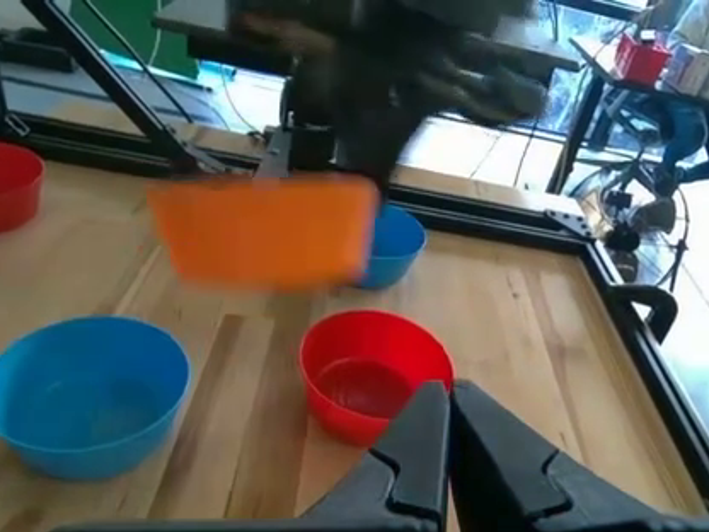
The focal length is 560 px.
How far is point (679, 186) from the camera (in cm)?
329.7
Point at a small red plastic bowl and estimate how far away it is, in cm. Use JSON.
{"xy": [372, 355], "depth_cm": 47.8}
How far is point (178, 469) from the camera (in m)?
0.364
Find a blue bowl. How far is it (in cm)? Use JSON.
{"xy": [84, 386], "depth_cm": 39.9}
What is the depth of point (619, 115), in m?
3.431
